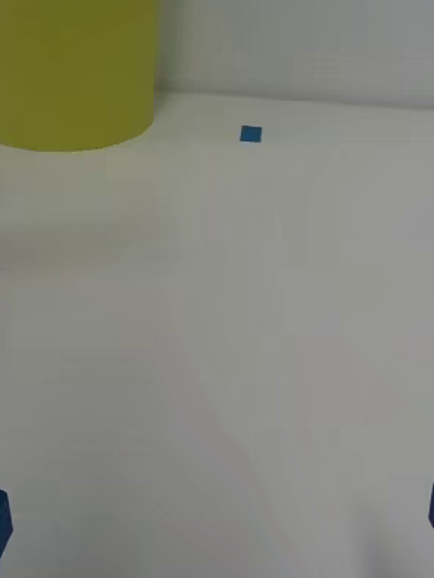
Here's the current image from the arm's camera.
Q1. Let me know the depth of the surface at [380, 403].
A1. about 269 millimeters

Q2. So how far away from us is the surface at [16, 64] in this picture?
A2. about 436 millimeters

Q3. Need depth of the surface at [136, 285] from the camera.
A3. about 336 millimeters

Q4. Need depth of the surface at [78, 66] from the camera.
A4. about 444 millimeters

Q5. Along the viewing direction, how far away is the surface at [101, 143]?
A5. about 490 millimeters

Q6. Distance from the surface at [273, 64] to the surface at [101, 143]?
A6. about 224 millimeters

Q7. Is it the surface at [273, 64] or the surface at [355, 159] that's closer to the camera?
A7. the surface at [355, 159]

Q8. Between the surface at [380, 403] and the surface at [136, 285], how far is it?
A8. about 152 millimeters

